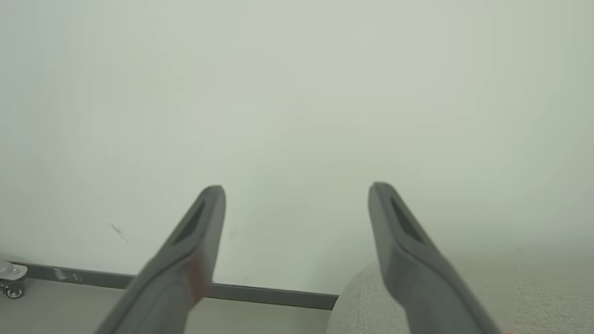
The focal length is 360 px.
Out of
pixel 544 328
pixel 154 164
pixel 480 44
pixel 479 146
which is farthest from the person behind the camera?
pixel 154 164

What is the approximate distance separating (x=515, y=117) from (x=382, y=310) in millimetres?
354

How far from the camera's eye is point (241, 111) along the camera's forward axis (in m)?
0.600

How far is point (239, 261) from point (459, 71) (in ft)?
1.748

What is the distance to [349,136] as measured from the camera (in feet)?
1.948

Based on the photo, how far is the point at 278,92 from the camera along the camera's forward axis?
1.887ft

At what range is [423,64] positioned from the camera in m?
0.524

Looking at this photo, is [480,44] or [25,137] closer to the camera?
[480,44]

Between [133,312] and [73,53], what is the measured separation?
0.666 meters

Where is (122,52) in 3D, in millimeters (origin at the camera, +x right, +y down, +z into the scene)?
(-282, -185, 582)

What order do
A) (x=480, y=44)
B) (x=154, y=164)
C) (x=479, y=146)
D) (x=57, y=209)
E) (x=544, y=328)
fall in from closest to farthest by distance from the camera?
(x=544, y=328), (x=480, y=44), (x=479, y=146), (x=154, y=164), (x=57, y=209)

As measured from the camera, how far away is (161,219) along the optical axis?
2.407 ft

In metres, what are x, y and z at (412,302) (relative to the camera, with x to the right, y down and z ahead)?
(0.025, 0.030, 0.080)

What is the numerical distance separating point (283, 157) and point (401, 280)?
0.547 m

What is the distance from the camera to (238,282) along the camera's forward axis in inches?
31.10

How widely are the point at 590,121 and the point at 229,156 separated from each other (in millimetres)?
542

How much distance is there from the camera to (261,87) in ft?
1.893

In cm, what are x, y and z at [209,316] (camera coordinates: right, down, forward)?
(-19.1, 32.7, 77.6)

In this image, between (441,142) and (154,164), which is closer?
(441,142)

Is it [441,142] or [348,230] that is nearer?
[441,142]

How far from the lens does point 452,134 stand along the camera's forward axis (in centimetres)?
56.8

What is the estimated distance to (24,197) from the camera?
0.757 m

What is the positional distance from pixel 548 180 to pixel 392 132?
25.1 cm
